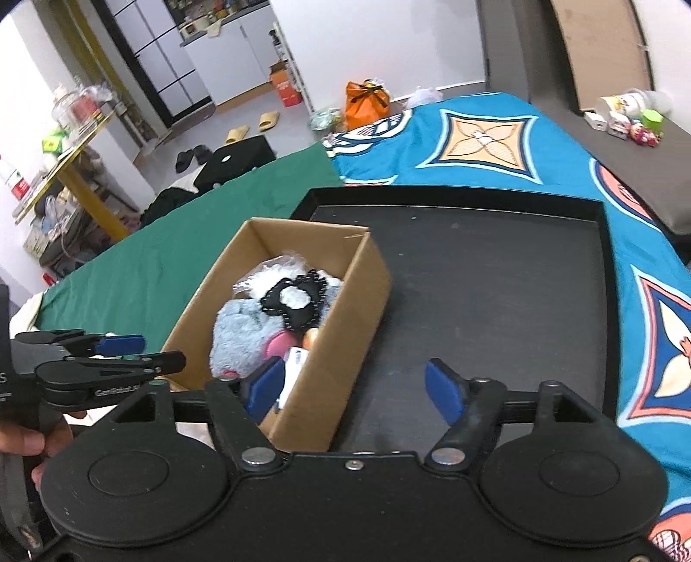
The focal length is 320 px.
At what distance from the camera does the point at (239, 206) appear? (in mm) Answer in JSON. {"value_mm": 551}
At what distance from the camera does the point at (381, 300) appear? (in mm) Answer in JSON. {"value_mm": 307}
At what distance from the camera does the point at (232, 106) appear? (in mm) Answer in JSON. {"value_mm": 2243}
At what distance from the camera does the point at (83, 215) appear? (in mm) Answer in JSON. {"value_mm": 1060}
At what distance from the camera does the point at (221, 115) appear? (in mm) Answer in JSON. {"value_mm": 2207}
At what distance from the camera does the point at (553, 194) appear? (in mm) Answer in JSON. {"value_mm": 318}
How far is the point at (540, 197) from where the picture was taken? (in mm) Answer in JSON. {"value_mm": 328}
